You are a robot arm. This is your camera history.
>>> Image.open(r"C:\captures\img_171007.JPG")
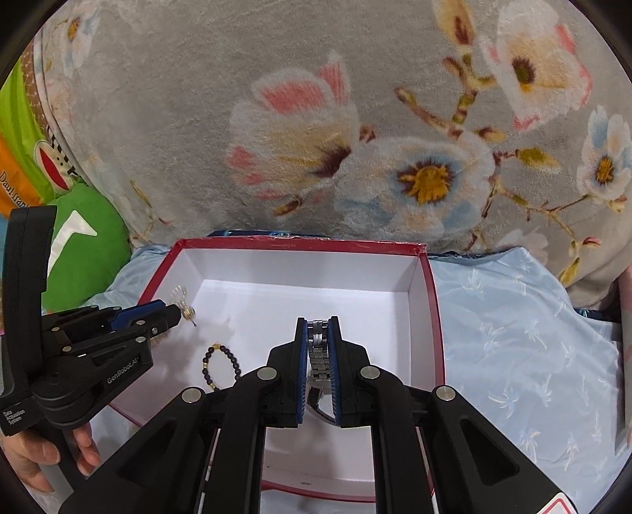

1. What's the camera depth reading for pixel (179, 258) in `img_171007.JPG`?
312 mm
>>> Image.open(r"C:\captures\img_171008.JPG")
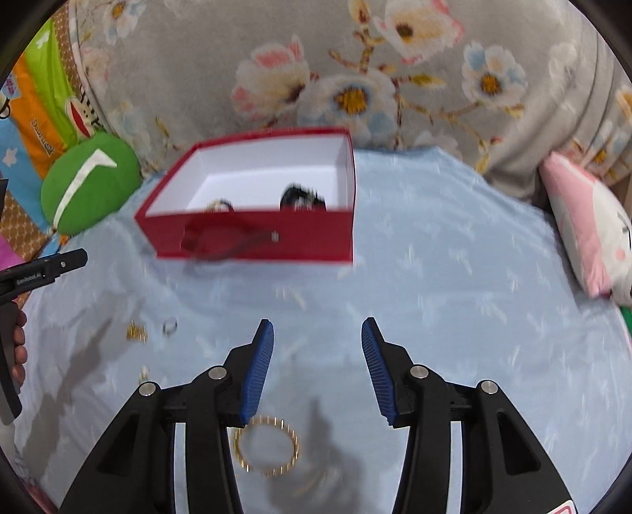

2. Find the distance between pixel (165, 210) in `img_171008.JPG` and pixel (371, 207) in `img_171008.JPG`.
368 mm
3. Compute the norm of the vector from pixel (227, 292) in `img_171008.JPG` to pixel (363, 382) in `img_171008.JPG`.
197 mm
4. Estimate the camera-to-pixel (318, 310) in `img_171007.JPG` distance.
315 mm
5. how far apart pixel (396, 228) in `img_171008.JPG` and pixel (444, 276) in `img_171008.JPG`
116 mm
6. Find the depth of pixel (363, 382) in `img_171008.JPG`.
215 mm
